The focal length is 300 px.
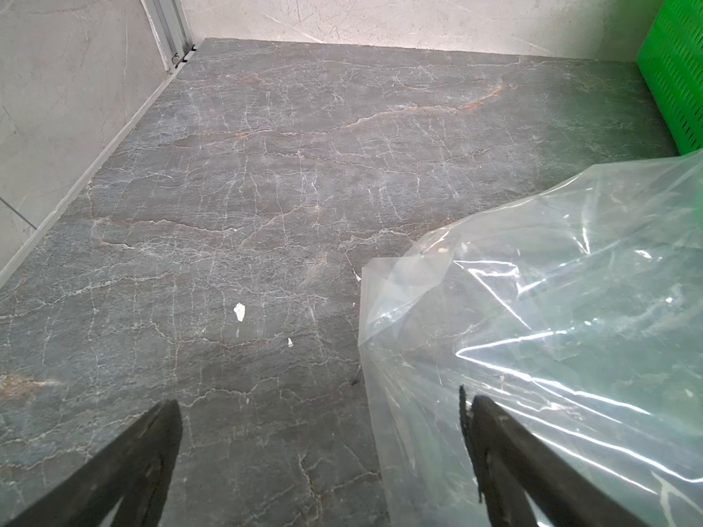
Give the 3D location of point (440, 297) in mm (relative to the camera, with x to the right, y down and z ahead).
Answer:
(49, 17, 173)

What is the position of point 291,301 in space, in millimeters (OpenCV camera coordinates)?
(-34, 20, 164)

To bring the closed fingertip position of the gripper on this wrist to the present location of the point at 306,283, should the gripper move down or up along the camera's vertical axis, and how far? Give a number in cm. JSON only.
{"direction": "up", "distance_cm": 3.6}

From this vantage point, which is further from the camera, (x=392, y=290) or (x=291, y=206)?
(x=291, y=206)

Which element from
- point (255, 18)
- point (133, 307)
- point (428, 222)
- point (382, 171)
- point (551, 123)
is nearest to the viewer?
point (133, 307)

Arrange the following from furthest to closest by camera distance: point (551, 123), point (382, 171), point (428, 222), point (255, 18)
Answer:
point (255, 18)
point (551, 123)
point (382, 171)
point (428, 222)

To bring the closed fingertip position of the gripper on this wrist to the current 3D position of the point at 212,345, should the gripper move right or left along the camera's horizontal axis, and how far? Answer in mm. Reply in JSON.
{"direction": "left", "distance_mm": 63}

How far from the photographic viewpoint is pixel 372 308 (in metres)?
0.166

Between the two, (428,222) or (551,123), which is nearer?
(428,222)

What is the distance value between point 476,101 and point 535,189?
0.357 feet

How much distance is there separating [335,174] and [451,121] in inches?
4.61

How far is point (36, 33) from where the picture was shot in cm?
21.6

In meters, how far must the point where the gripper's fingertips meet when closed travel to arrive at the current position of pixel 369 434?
0.049

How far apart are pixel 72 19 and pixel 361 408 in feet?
1.301

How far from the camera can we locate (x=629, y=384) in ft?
0.511

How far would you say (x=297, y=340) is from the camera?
15.4 centimetres

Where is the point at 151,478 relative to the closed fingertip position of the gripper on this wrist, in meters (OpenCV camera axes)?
(-0.048, 0.011, -0.016)

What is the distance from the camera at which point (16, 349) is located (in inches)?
5.47

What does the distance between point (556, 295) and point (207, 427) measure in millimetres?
192

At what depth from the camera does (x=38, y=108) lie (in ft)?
0.731

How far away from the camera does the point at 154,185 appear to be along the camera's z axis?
204 mm

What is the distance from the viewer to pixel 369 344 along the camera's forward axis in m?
0.156

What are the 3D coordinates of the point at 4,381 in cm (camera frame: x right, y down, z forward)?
(-17.1, 5.5, 13.1)

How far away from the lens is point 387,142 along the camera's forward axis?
24.1 cm

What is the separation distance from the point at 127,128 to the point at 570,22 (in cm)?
47.5

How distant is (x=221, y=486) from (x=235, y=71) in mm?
335

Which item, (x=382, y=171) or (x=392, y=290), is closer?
(x=392, y=290)
